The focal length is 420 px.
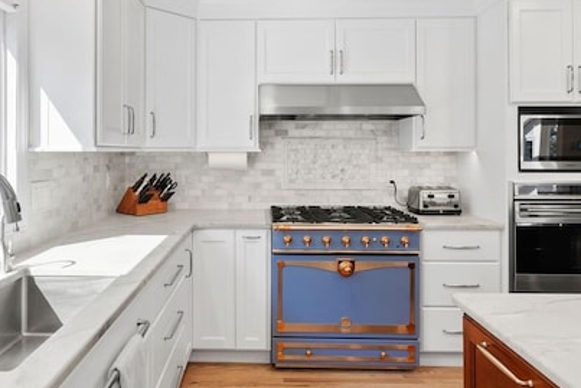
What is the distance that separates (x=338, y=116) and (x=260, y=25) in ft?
2.79

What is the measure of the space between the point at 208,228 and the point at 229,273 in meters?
0.32

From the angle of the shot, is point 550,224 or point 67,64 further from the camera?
point 550,224

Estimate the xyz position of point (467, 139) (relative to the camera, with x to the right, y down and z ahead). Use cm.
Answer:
(123, -40, 311)

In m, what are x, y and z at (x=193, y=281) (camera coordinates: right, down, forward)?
(-0.64, 0.56, 2.78)

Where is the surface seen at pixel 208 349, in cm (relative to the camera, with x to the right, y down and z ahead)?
(-56, 101, 287)

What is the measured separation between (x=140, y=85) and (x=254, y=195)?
124 centimetres

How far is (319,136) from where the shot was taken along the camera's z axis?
336 cm

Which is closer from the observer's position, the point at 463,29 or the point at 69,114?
the point at 69,114

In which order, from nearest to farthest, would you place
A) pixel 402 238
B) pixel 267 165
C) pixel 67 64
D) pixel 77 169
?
pixel 67 64 → pixel 77 169 → pixel 402 238 → pixel 267 165

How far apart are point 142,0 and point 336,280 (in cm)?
218

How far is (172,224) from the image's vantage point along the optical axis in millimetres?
2633

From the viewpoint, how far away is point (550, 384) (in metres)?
1.06

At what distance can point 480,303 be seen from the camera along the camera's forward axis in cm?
142

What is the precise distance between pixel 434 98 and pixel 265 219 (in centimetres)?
147

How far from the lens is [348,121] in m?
3.36

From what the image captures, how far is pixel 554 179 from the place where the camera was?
278 cm

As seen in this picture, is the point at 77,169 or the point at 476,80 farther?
the point at 476,80

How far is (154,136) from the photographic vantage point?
279 centimetres

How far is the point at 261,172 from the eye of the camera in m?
3.35

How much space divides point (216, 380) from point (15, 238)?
1492mm

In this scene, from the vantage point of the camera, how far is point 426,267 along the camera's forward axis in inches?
114

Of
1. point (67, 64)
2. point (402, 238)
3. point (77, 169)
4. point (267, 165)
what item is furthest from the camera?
point (267, 165)
